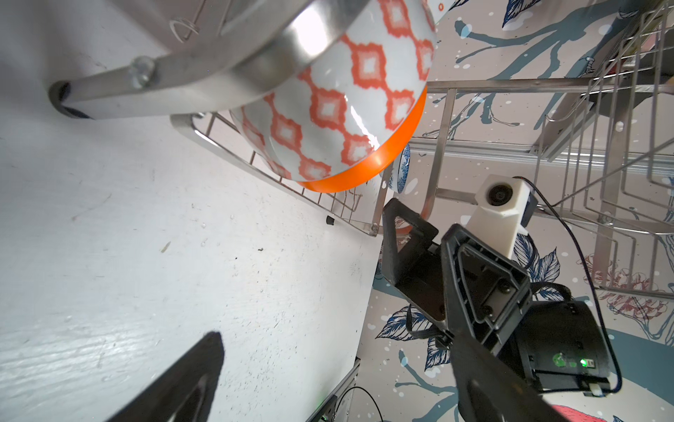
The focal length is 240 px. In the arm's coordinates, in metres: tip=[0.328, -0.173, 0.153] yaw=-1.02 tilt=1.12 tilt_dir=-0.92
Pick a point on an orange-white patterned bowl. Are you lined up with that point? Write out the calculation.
Orange-white patterned bowl: pixel (333, 125)
Going straight down, the gripper lands at: (132, 254)
Error right in the image ≈ 0.029 m
Error up in the image ≈ 0.075 m
Image right, in the arm's axes = (cos(yaw), sin(yaw)) = (cos(-1.02), sin(-1.02)) = (0.523, -0.852)
Image up, in the arm's axes = (-sin(yaw), cos(yaw)) = (0.852, 0.523)
Move = error right * image right + error up * image up = 0.029 * (0.523, -0.852) + 0.075 * (0.852, 0.523) = (0.079, 0.015) m
New position = tip + move = (0.328, -0.173) + (0.079, 0.015) = (0.407, -0.158) m
Length of the move = sqrt(0.079^2 + 0.015^2) = 0.080 m
Lined up (within 0.02 m)? 0.080 >= 0.02, so no
